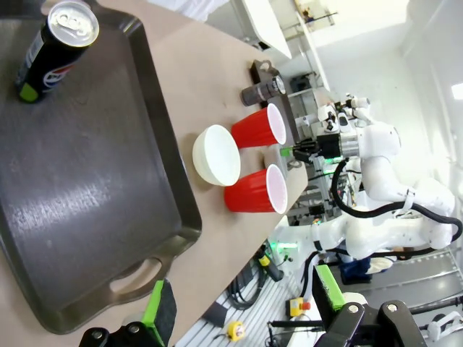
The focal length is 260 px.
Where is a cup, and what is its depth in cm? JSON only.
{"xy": [261, 191], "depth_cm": 47.8}
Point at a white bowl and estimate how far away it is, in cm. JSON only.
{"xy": [215, 155], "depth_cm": 46.5}
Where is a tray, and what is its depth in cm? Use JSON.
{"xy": [97, 199], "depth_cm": 28.4}
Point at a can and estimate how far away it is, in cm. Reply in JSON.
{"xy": [69, 30], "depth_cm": 16.0}
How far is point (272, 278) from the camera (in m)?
0.964
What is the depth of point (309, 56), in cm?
349.3
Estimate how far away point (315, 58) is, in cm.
346.5
